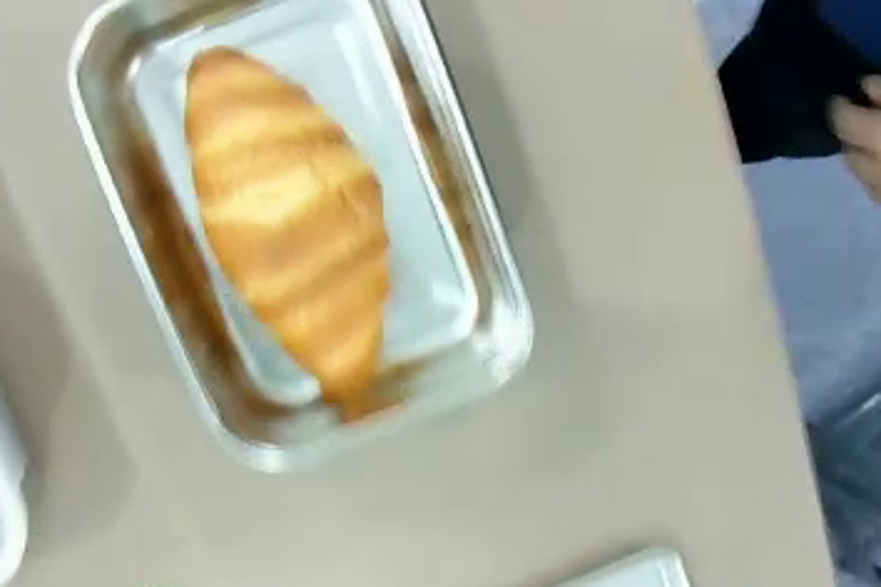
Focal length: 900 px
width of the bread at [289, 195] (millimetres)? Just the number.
66
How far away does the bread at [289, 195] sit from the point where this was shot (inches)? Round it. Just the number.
13
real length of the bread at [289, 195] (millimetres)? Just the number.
125
